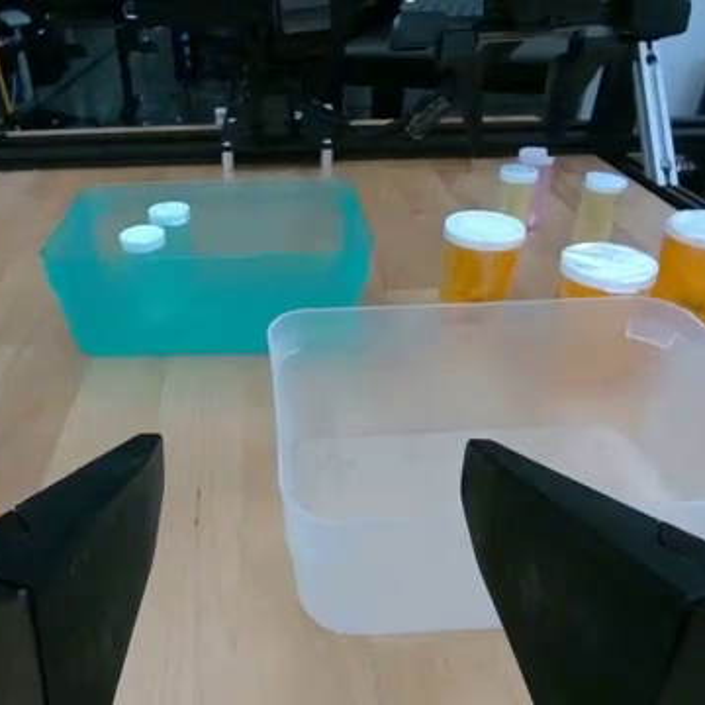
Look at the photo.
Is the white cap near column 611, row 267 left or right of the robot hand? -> Looks like right.
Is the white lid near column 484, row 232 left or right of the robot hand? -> Looks like right.
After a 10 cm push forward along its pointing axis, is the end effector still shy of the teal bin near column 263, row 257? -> Yes.
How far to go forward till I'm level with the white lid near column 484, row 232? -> 275 mm along the approach axis.
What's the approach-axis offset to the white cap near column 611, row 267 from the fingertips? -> Looks like 224 mm.
